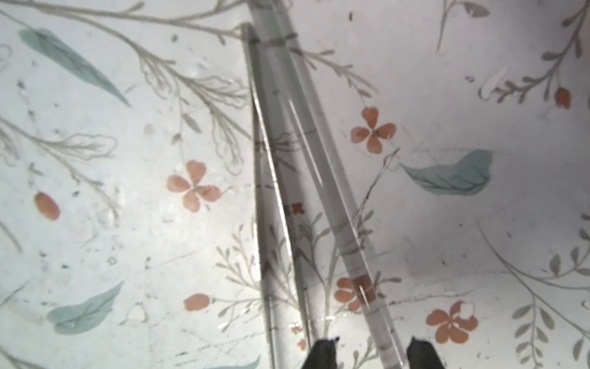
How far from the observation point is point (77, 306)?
129mm

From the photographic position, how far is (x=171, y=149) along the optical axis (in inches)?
4.33

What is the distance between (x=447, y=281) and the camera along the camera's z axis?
11.0cm

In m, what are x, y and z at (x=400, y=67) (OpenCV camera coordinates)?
(0.030, -0.031, 0.093)

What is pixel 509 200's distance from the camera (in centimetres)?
9.9

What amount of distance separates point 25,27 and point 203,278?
0.257 feet

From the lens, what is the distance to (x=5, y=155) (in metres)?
0.117

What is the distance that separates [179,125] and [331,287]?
0.065m

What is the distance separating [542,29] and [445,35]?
28 millimetres

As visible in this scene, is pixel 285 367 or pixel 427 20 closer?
pixel 427 20

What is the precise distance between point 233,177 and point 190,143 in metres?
0.015

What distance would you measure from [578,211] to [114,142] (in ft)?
0.466

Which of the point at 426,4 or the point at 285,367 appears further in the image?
the point at 285,367

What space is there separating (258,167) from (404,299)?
0.062 m

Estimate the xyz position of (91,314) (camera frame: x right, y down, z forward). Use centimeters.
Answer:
(-6.1, 3.7, 13.0)

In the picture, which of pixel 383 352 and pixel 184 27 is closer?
pixel 184 27

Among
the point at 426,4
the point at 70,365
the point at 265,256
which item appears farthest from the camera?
the point at 70,365

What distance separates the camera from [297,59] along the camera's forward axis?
97 mm

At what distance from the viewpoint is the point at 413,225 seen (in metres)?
0.106

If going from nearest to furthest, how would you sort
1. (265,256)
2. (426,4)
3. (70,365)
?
(426,4) → (265,256) → (70,365)

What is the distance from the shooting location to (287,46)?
9.7 cm

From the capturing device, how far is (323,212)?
10.9 cm

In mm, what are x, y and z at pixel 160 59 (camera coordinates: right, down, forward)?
(-35, -32, 103)
